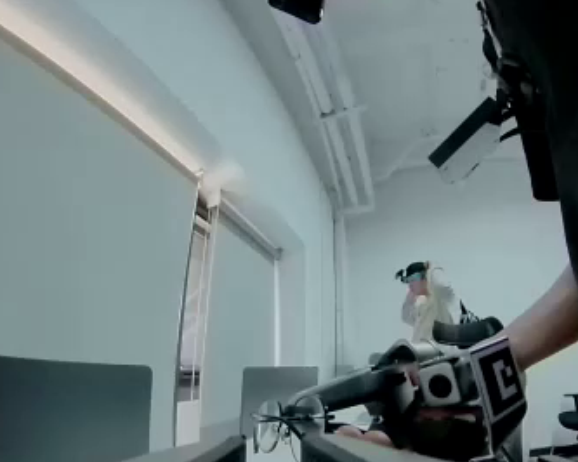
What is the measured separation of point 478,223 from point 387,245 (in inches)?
38.16

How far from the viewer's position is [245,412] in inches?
26.96

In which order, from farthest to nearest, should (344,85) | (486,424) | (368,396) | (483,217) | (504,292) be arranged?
(483,217), (504,292), (344,85), (368,396), (486,424)

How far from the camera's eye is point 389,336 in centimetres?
228.8

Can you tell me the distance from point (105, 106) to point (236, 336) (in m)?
1.015

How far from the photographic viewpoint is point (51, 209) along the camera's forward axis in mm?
497

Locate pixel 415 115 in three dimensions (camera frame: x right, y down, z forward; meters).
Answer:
(1.130, -1.104, 2.338)

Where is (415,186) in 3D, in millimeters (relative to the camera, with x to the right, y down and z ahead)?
(1383, -540, 2855)

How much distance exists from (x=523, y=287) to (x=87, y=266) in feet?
10.198

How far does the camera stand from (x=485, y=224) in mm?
2397

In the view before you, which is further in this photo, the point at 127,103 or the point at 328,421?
the point at 127,103

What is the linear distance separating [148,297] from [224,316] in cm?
44.0

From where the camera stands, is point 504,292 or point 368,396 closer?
point 368,396

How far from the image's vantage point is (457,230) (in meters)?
2.486

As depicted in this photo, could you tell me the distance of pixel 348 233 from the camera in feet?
9.614

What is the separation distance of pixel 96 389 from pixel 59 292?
275 mm

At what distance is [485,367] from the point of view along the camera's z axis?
0.144 meters

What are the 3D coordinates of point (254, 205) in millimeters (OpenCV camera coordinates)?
(-168, -126, 1312)

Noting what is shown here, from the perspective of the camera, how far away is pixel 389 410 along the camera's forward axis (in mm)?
181

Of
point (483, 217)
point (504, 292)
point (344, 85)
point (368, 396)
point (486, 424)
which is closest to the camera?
point (486, 424)

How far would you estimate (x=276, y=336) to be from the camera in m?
1.492

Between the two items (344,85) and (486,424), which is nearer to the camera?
(486,424)

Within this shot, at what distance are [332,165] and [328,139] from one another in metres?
0.279
